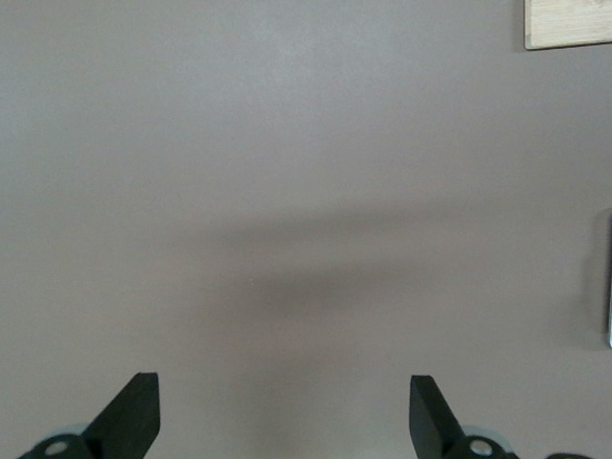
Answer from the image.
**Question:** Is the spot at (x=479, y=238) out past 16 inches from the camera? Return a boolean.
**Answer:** true

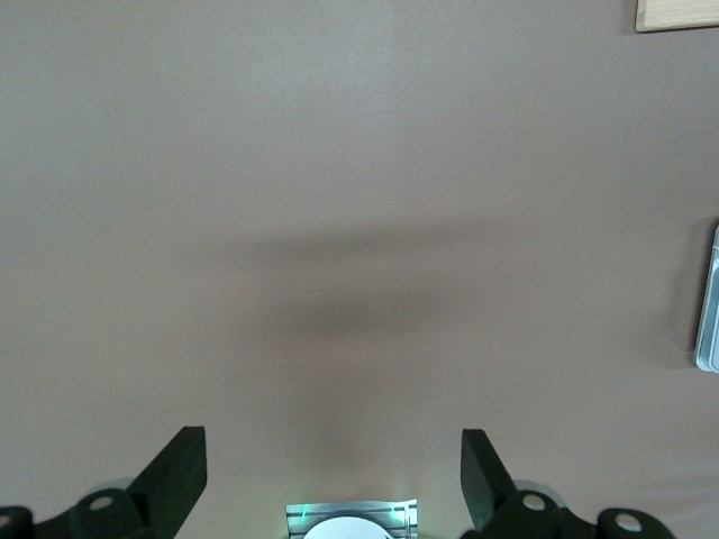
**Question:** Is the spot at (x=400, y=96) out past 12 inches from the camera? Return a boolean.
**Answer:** true

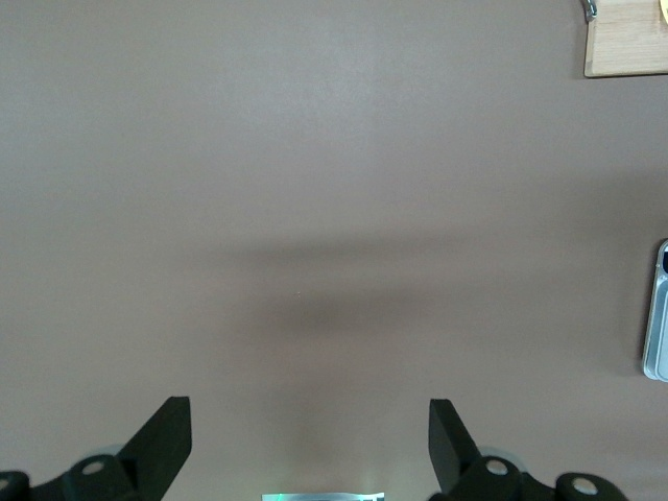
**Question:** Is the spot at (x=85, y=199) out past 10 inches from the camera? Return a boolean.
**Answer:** true

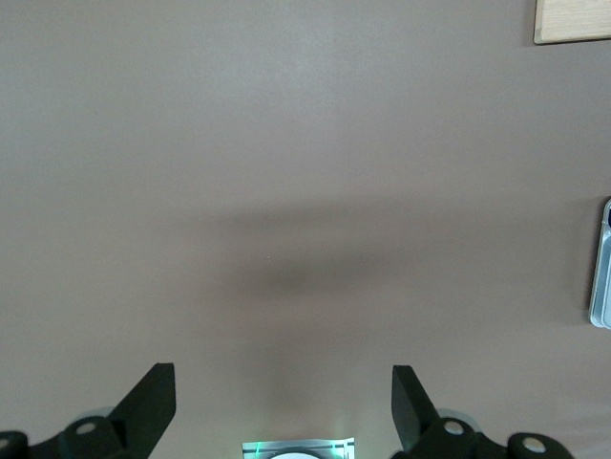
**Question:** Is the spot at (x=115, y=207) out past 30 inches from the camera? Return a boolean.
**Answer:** false

